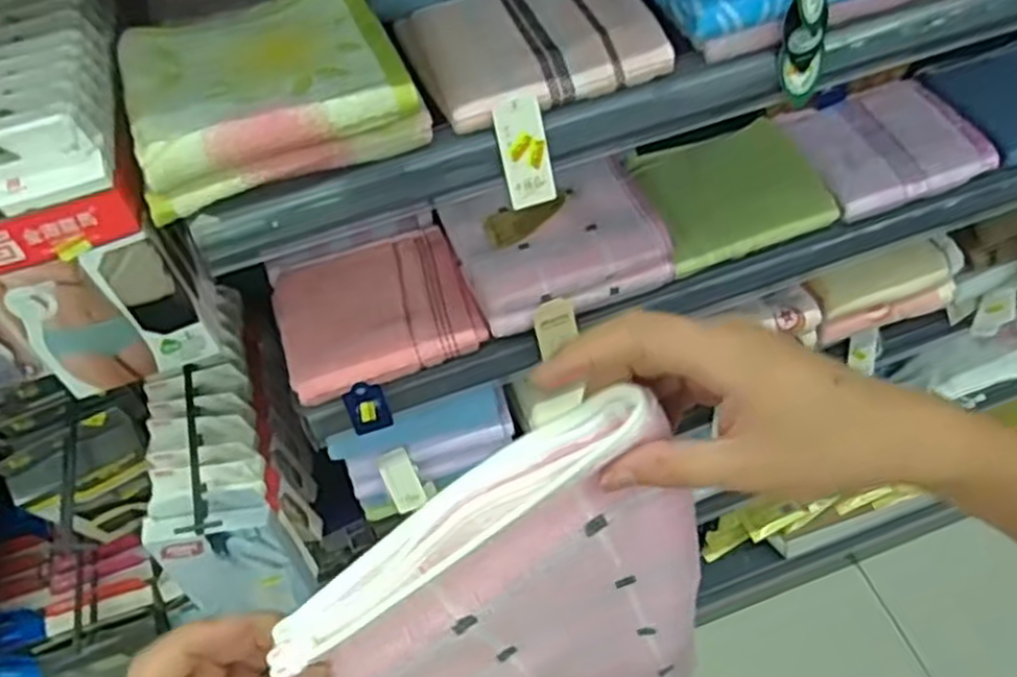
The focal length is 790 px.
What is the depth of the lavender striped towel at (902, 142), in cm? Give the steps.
Opposite edges: (779, 118), (998, 164)
Physical span ≈ 25.3 cm
Span in the image = √((998 − 779)² + (164 − 118)²) = 224 px
Distance from the camera = focal length × physical span ÷ span in the image = 790 × 25.3 ÷ 224 = 89.2 cm
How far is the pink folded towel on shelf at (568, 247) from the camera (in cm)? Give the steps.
Opposite edges: (462, 273), (654, 212)
Physical span ≈ 20.4 cm
Span in the image = √((654 − 462)² + (273 − 212)²) = 201 px
Distance from the camera = focal length × physical span ÷ span in the image = 790 × 20.4 ÷ 201 = 80.2 cm
